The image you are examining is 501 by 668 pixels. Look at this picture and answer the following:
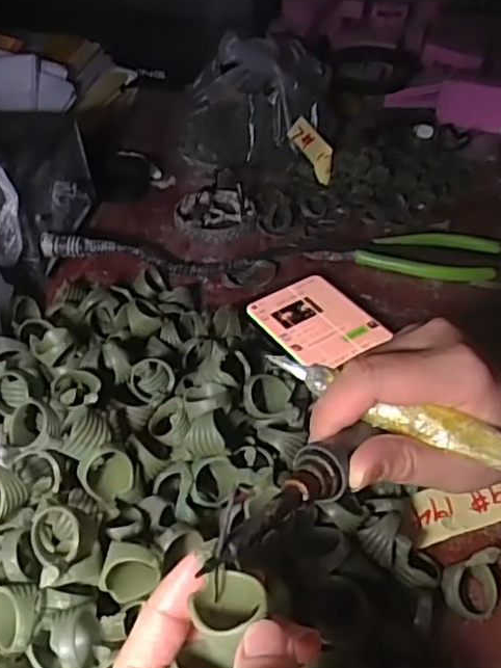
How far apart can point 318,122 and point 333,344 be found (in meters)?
0.281

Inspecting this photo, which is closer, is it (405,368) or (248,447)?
(405,368)

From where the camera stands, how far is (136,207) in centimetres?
56.8

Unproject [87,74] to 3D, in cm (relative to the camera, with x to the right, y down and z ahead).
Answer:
(-18.4, -29.4, 70.8)

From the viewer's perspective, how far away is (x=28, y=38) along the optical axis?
0.729m

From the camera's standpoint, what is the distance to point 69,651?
0.244m

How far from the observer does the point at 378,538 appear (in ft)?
1.023

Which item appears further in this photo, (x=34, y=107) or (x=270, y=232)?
(x=34, y=107)

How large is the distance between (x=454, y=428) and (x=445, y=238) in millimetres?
299

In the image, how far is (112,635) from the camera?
10.43 inches

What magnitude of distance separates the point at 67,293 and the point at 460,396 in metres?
0.284

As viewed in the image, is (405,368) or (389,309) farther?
(389,309)

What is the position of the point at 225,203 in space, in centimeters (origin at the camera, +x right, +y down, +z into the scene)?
(-2.3, -11.9, 57.7)

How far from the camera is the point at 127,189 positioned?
0.569 meters

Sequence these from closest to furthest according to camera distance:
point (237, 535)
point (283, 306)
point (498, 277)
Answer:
point (237, 535), point (283, 306), point (498, 277)

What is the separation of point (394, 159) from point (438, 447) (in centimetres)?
40.4

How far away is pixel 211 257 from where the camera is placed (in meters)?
0.520

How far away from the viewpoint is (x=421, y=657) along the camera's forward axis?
28.0 centimetres

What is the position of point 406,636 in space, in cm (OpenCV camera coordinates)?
(6.8, 13.2, 28.3)

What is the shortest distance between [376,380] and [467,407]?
0.140 ft

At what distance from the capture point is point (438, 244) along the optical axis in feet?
1.750

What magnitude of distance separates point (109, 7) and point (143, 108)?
0.119m

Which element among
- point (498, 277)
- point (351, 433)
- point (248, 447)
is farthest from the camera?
point (498, 277)
